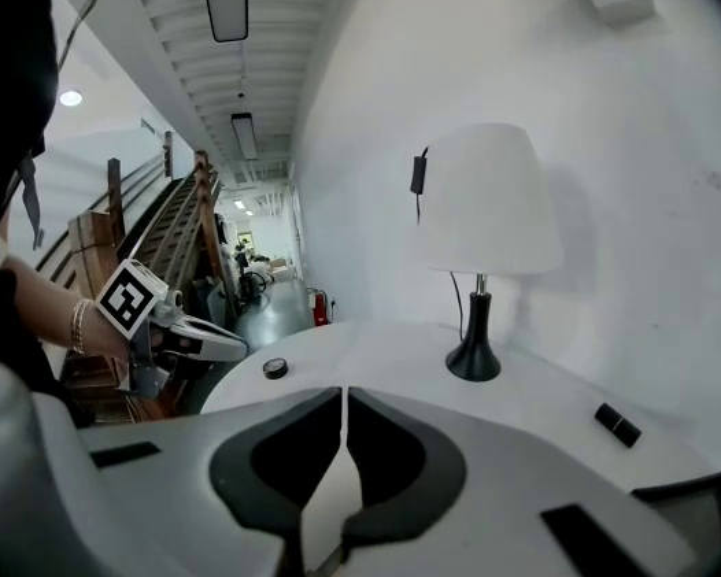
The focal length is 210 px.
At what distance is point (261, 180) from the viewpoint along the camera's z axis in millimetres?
3732

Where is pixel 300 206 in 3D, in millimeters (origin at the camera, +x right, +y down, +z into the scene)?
(-796, -1113, 2600)

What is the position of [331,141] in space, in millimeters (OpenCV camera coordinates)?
(-174, -922, 1124)

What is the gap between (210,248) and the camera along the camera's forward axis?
7.365 feet

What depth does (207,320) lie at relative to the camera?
1772 millimetres

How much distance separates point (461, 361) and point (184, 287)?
2.18 metres

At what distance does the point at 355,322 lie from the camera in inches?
22.53

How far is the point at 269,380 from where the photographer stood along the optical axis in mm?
356

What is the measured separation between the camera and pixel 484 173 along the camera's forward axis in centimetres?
19.0

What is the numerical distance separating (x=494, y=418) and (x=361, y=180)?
942mm

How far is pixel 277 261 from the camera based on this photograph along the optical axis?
4193 mm

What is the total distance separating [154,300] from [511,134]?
438 millimetres

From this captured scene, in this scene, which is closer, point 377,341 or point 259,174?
point 377,341

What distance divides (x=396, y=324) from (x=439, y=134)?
1.624 ft

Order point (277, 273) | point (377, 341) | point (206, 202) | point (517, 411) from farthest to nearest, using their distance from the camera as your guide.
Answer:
point (277, 273), point (206, 202), point (377, 341), point (517, 411)

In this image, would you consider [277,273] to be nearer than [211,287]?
No

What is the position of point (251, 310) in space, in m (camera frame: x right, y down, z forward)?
(-1.677, 0.344, 2.932)

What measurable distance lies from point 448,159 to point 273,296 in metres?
3.65

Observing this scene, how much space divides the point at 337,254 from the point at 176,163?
14.136ft

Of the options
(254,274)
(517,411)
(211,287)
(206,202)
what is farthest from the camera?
(254,274)

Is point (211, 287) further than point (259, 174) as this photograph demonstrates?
No

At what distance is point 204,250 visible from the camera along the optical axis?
223.3cm

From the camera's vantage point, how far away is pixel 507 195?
18.4 centimetres
